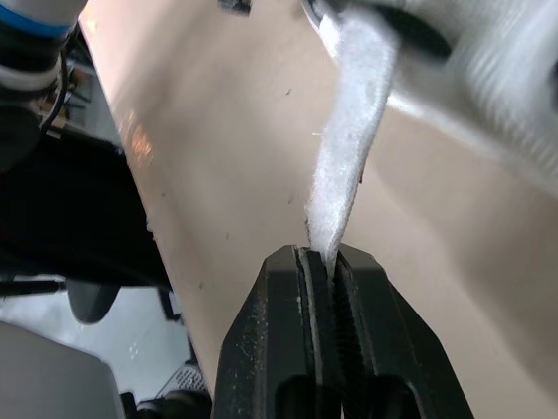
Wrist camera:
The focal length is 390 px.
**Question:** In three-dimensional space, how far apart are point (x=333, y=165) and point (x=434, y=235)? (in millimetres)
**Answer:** 68 millimetres

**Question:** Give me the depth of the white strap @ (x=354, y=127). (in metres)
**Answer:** 0.075 metres

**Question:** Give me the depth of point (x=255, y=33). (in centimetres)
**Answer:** 21.7 centimetres

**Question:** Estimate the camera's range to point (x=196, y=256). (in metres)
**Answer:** 0.215 metres

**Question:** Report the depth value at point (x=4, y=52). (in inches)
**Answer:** 8.9 inches

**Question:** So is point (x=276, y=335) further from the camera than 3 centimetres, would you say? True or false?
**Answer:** true

